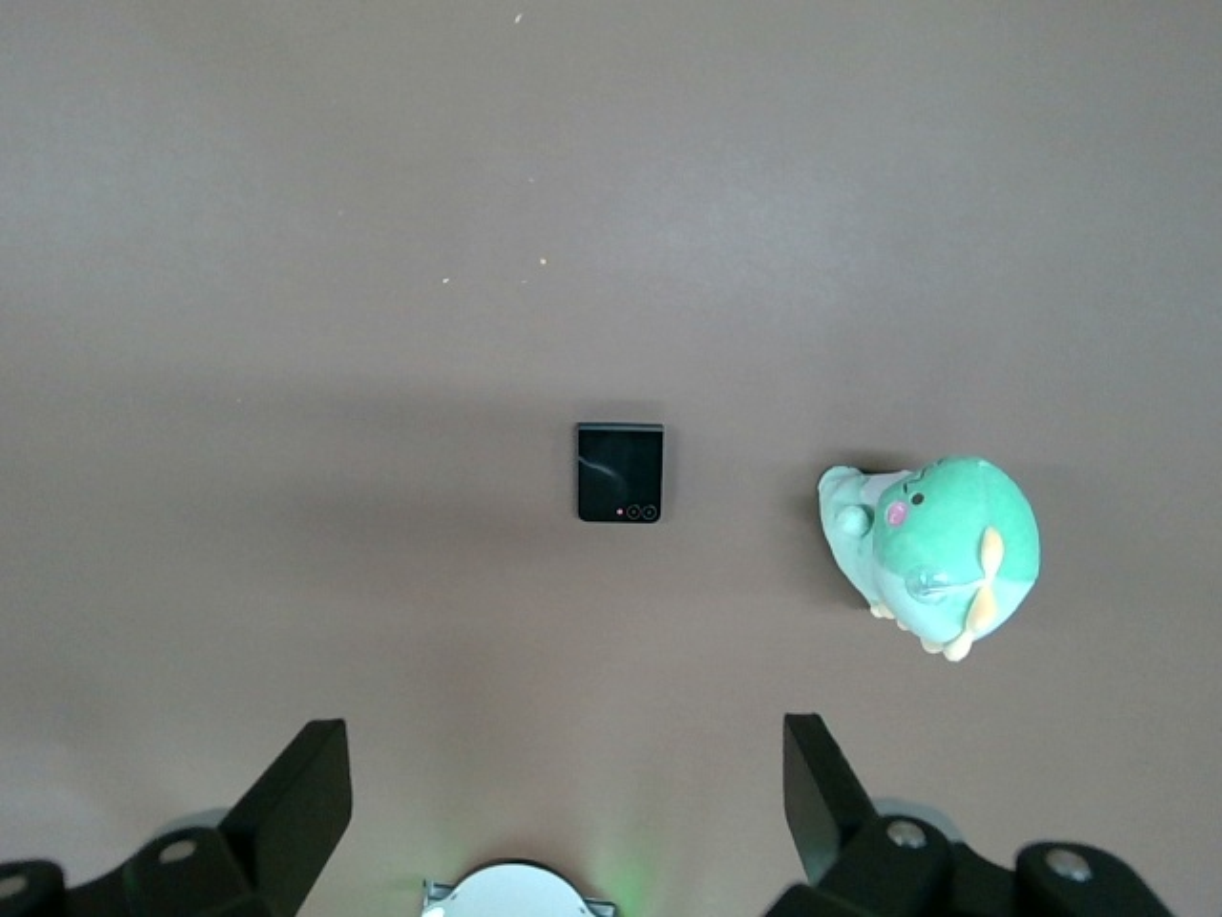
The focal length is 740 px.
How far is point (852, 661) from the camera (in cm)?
66.1
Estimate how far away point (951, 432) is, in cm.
61.7
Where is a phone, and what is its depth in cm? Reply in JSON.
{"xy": [619, 472], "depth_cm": 62.2}
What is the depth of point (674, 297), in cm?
60.0
